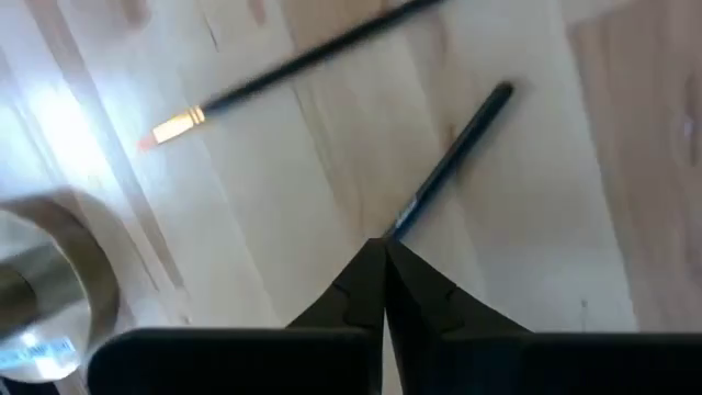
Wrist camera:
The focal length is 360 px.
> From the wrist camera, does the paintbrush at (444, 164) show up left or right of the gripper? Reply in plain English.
With the gripper as reference, the paintbrush at (444, 164) sits to the right.
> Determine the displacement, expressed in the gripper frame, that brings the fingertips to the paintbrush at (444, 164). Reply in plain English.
In the gripper frame, the offset from the fingertips to the paintbrush at (444, 164) is 0.8 in to the right, 1.0 in up and 0.9 in forward.
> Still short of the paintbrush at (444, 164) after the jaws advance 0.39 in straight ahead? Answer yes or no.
Yes
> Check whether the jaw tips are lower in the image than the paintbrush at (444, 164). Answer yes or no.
Yes.
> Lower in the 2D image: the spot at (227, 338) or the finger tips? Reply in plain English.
The spot at (227, 338) is lower in the 2D image.
